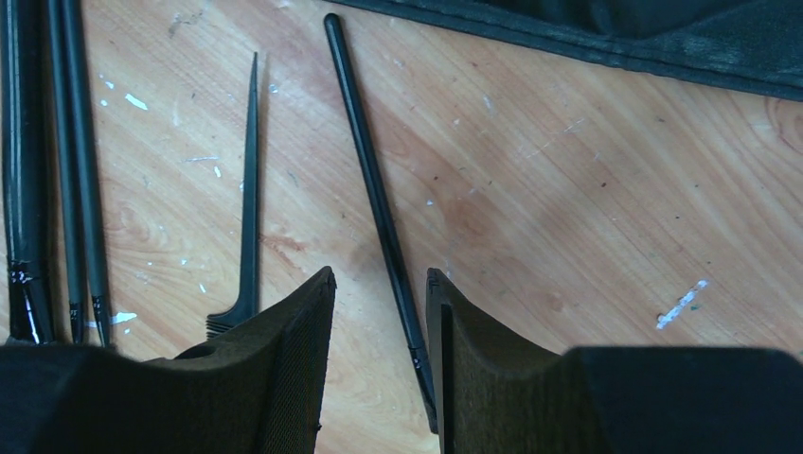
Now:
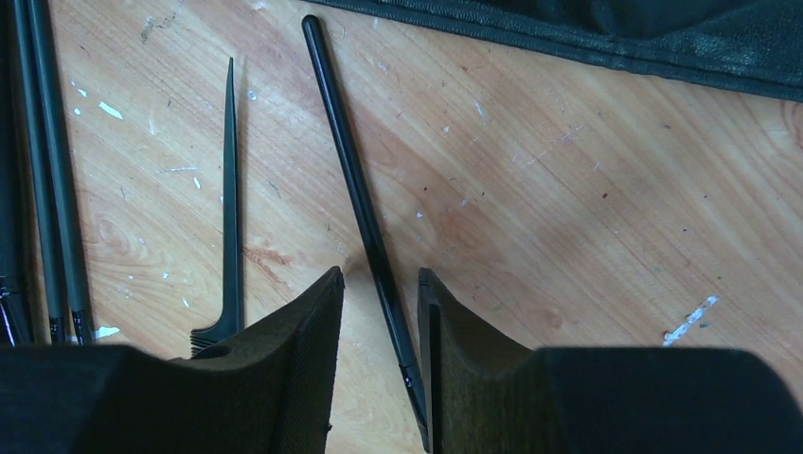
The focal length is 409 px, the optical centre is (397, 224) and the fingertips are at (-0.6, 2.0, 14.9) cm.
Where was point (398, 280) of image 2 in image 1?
[409, 265]
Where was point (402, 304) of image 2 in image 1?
[412, 288]
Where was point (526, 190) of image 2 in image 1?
[531, 179]
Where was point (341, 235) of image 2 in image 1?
[355, 222]
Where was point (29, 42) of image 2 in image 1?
[61, 34]
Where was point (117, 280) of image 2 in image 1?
[137, 266]
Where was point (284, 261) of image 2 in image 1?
[299, 247]
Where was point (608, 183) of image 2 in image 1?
[607, 172]
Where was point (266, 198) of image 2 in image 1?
[284, 186]
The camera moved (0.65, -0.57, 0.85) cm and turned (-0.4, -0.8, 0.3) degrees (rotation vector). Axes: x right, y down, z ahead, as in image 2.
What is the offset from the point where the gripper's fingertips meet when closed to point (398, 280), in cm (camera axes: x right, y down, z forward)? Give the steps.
In image 1: (409, 265)
Lens distortion: small
Without the rotation = (409, 265) rotated by (0.4, 0.8, -0.3) degrees = (415, 262)
Shift in y = 262 - 280 = -18 px
Pixels from centre = 262 - 224 = 38 px
Depth = (focal length × move down - pixels from centre × move ahead) / shift = (409 × (-0.57) - 38 × 0.85) / (-18) = (-233.13 - 32.3) / (-18) = -265.43 / (-18) = 14.7 cm
Right of the camera = (x - centre x) × depth / focal length = (398 - 397) × 14.7 / 409 = 0.0 cm
Down from the camera = (y - centre y) × depth / focal length = (280 - 224) × 14.7 / 409 = 2.0 cm
From the fingertips = (right, down, depth) - fingertips = (0.0, 2.0, 14.7) - (-0.6, 2.0, 14.9) = (0.6, 0.0, -0.2) cm
Between the fingers? yes
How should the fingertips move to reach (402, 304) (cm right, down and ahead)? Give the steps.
In image 1: (412, 288)
Lens distortion: small
Without the rotation = (412, 288) rotated by (0.4, 0.8, -0.3) degrees = (418, 285)
Shift in y = 285 - 304 = -19 px
Pixels from centre = 285 - 224 = 61 px
Depth = (focal length × move down - pixels from centre × move ahead) / shift = (409 × (-0.57) - 61 × 0.85) / (-19) = (-233.13 - 51.85) / (-19) = -284.98 / (-19) = 15.0 cm
Right of the camera = (x - centre x) × depth / focal length = (402 - 397) × 15.0 / 409 = 0.2 cm
Down from the camera = (y - centre y) × depth / focal length = (304 - 224) × 15.0 / 409 = 2.9 cm
From the fingertips = (right, down, depth) - fingertips = (0.2, 2.9, 15.0) - (-0.6, 2.0, 14.9) = (0.8, 0.9, 0.1) cm
Between the fingers? yes
